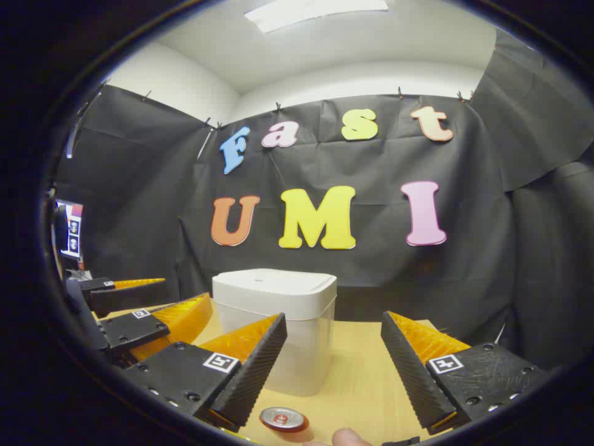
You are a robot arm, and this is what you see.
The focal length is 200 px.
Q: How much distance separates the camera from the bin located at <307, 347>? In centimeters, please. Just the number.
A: 26.2
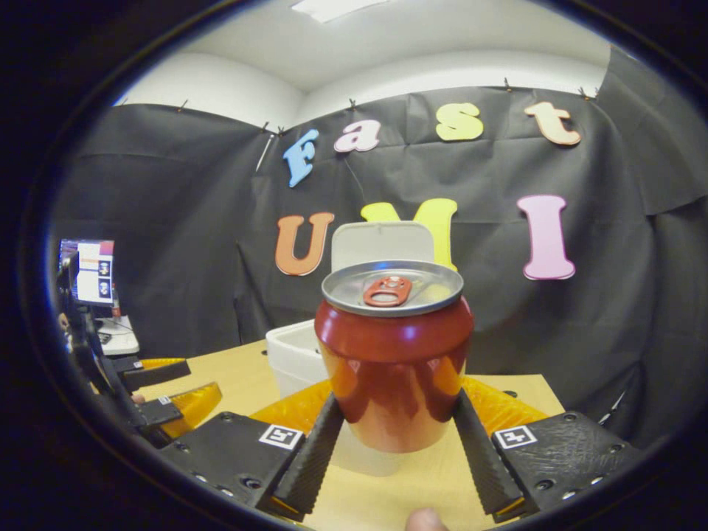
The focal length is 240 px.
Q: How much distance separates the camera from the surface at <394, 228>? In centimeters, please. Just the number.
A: 38.9
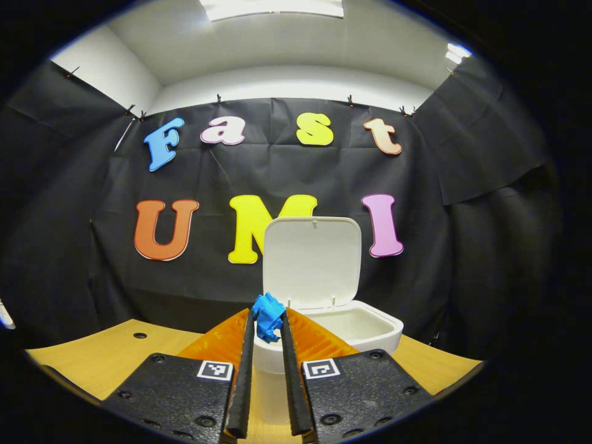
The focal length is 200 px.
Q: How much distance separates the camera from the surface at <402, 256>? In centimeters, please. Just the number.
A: 75.2
